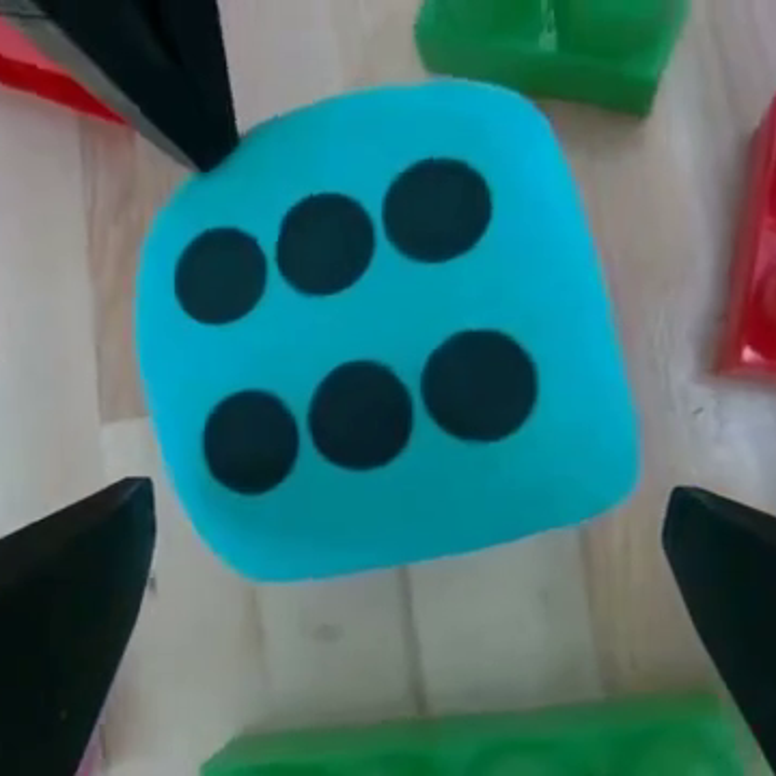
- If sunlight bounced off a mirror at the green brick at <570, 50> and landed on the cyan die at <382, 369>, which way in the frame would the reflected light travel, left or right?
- Left
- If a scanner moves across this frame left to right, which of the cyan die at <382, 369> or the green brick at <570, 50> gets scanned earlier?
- The cyan die
